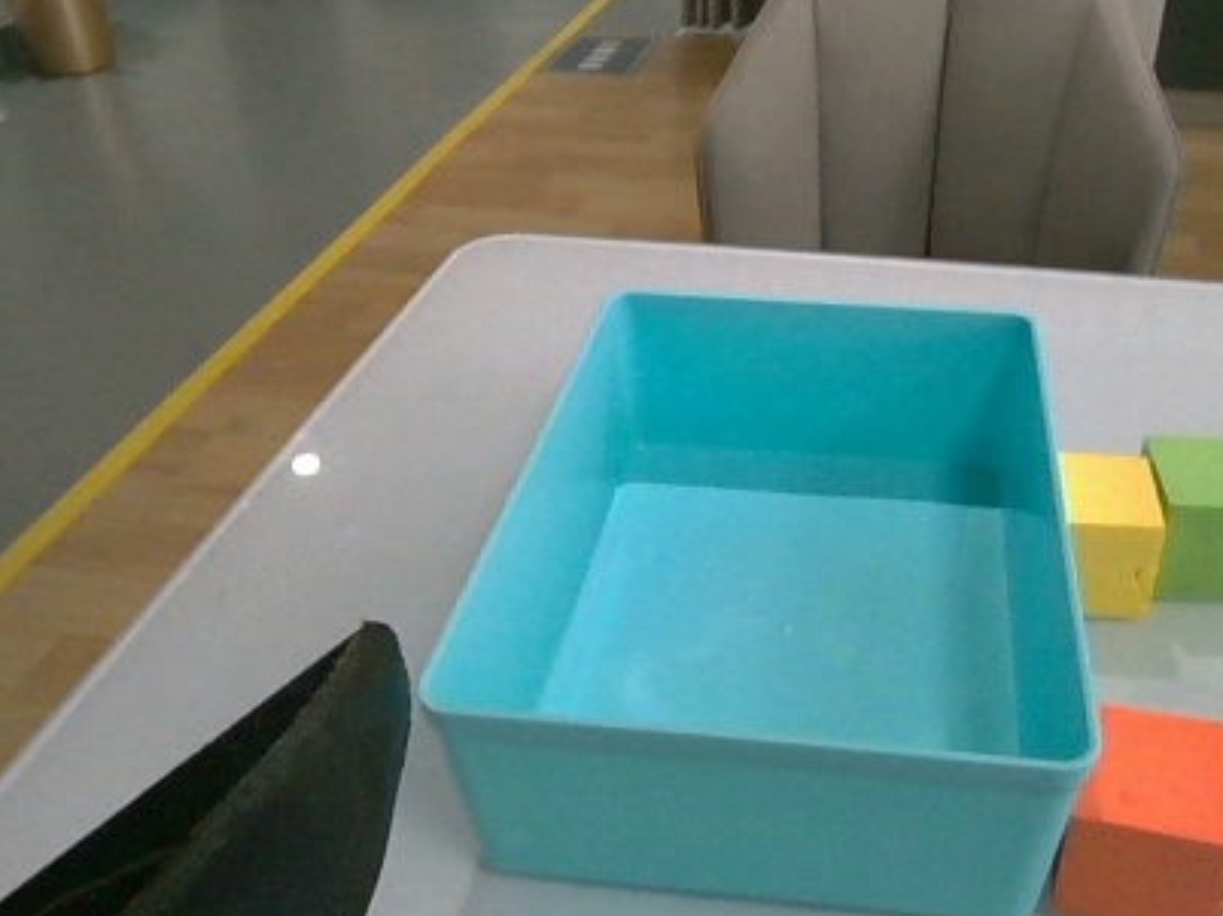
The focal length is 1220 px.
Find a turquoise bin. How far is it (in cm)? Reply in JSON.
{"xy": [762, 646], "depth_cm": 60.1}
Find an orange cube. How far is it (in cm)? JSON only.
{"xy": [1154, 841], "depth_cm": 43.9}
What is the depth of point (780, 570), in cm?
64.8
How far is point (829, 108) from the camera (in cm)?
107.5
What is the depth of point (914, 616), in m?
0.62
